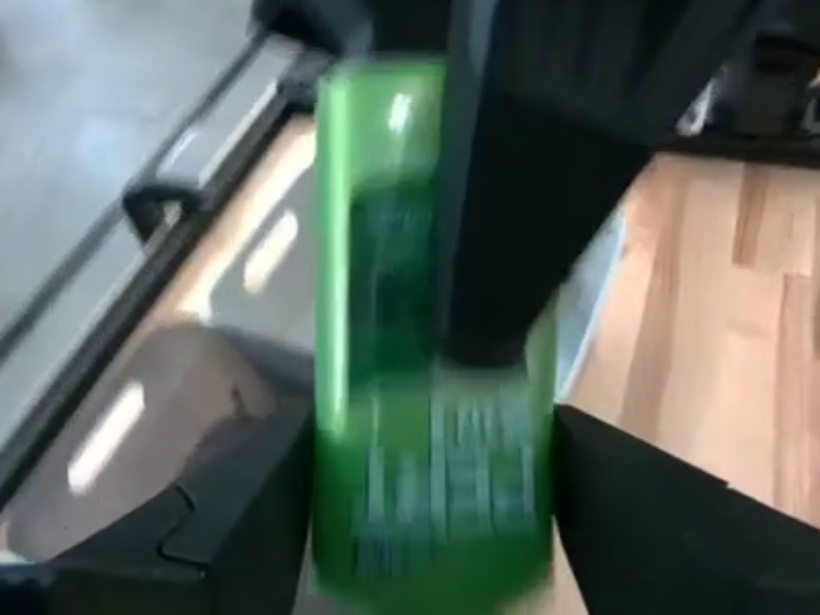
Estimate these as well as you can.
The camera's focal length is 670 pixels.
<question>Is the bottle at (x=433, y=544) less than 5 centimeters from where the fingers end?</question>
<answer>Yes</answer>
